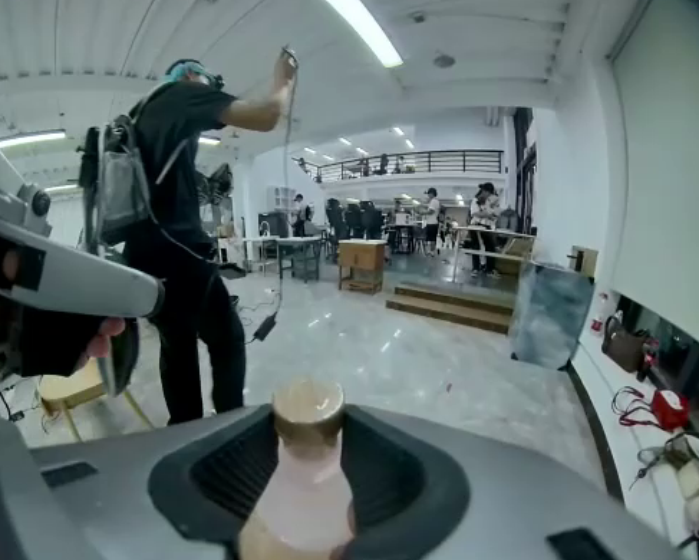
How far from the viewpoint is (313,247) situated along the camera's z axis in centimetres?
374.5

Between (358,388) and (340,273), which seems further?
(340,273)

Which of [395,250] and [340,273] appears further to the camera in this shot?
[395,250]

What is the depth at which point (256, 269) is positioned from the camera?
14.531 feet

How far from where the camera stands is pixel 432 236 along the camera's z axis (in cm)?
480.0

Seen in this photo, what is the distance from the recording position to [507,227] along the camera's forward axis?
4.997 meters

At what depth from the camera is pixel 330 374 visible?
1.387 meters

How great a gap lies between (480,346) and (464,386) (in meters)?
0.639

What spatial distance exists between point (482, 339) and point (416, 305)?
81.2 cm

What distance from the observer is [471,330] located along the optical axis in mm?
2084

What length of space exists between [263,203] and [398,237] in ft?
10.782

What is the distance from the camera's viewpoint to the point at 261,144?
3668 mm

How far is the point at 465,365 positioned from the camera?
152.3 cm

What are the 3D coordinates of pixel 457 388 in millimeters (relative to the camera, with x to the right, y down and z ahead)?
(721, 685, 1276)

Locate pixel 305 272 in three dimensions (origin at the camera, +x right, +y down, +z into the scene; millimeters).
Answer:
(-761, -139, 3677)

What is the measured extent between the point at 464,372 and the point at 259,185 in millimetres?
5067

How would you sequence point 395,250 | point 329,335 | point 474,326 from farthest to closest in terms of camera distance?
point 395,250 → point 474,326 → point 329,335
